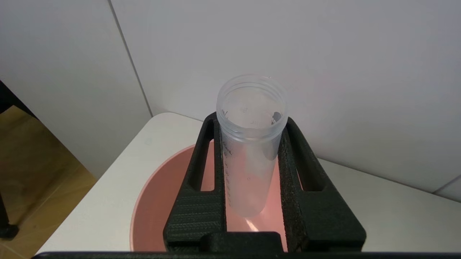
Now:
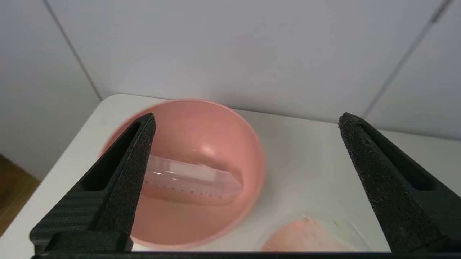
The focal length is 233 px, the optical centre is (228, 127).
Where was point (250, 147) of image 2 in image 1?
hidden
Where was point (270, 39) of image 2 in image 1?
[346, 85]
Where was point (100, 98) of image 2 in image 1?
[151, 114]
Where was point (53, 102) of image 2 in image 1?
[108, 108]
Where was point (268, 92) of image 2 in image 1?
[330, 138]
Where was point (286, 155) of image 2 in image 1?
hidden
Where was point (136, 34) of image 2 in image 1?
[197, 60]
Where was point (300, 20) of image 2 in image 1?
[390, 70]
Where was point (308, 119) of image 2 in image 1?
[372, 174]
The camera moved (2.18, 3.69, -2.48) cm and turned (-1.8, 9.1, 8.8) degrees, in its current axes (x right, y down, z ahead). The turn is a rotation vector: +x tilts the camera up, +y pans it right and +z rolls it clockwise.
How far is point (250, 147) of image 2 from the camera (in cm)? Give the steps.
Same point in image 1: hidden, so can't triangulate
Depth ≈ 23.7 cm
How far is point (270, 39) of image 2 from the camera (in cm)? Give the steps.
Same point in image 1: (346, 85)
Lens distortion: small
Corrected for the turn = (346, 85) rotated by (1.8, -9.1, -8.8) degrees = (296, 66)
Parallax in y = 66 − 39 = 27 px
Pixels from centre = 66 − 127 = -61 px
Depth = (focal length × move down − pixels from centre × move ahead) ÷ parallax = (233 × 3.69 − (-61) × (-2.48)) ÷ 27 = (859.77 − 151.28) ÷ 27 = 708.49 ÷ 27 = 26.2 cm
